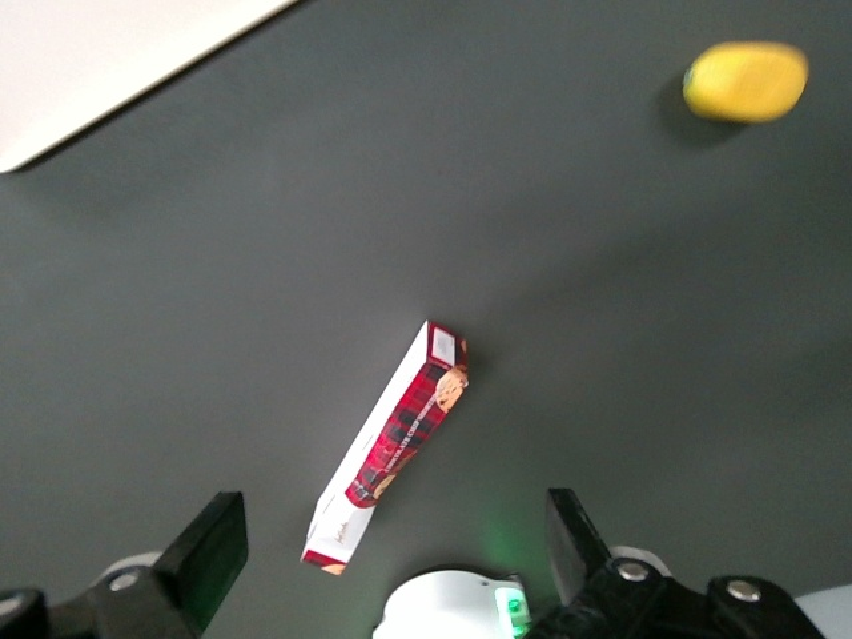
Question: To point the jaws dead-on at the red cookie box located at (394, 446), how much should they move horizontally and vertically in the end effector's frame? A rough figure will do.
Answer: 2 centimetres left, then 9 centimetres down.

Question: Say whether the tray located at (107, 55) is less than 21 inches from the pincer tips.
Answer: yep

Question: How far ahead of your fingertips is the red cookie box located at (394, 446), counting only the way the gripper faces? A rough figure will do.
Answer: 25 centimetres.

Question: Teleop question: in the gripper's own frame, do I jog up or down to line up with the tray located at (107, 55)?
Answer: Up.

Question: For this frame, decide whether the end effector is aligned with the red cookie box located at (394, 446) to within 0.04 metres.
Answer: nope

